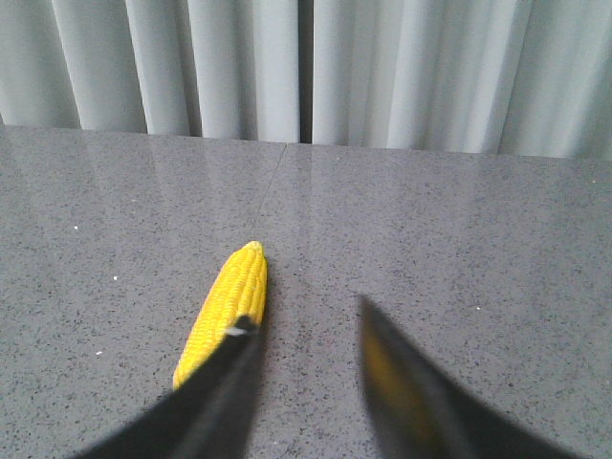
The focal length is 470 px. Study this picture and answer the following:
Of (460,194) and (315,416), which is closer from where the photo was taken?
(315,416)

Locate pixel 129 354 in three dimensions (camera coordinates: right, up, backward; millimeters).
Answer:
(-136, -107, -372)

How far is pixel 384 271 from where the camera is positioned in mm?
459

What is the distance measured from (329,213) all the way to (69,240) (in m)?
0.283

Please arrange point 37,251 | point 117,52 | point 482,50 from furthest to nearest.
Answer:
point 117,52 > point 482,50 > point 37,251

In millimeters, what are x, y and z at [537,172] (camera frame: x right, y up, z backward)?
(314, 61, -635)

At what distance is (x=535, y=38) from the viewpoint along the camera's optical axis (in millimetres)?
624

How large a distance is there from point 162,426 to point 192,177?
0.573 metres

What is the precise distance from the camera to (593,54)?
0.605m

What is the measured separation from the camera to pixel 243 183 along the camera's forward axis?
610mm

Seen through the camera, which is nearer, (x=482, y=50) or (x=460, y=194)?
(x=460, y=194)

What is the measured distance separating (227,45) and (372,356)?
64.3 cm

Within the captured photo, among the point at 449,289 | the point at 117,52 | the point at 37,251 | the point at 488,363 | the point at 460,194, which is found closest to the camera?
the point at 488,363

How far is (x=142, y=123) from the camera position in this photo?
0.765 m

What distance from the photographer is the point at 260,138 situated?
0.744 meters

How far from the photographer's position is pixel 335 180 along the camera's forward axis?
0.618m

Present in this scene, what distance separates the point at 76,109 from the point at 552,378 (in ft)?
2.451

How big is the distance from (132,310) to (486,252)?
0.347m

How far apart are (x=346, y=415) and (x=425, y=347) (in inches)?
3.59

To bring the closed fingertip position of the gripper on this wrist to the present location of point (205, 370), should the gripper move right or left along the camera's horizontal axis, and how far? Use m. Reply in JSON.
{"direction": "left", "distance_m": 0.021}

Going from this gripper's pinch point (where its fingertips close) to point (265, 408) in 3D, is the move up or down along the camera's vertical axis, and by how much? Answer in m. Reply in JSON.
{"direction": "down", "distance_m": 0.101}

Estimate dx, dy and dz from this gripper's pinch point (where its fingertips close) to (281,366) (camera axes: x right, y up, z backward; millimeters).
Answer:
(-19, -82, -245)

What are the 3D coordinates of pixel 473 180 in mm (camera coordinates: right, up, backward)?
(223, 50, -617)

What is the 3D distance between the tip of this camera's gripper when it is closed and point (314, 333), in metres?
0.282

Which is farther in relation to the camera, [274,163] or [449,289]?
[274,163]

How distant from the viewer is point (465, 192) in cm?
59.0

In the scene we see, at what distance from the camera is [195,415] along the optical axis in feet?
0.236
